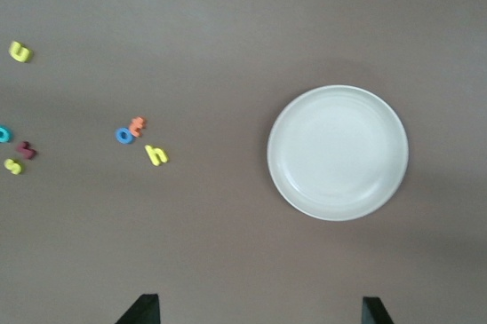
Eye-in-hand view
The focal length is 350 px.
- Self-check: in my camera frame, up or down to aim at the beige plate seen at <339, 152>?
= up
- Would moving the gripper 7 inches in its pointing direction leave it still before the beige plate seen at <339, 152>? Reply YES or NO.
= YES.
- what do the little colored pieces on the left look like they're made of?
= They look like plastic or foam.
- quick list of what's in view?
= round plate, small colorful letter-like pieces, gripper tips
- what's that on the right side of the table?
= a white round plate
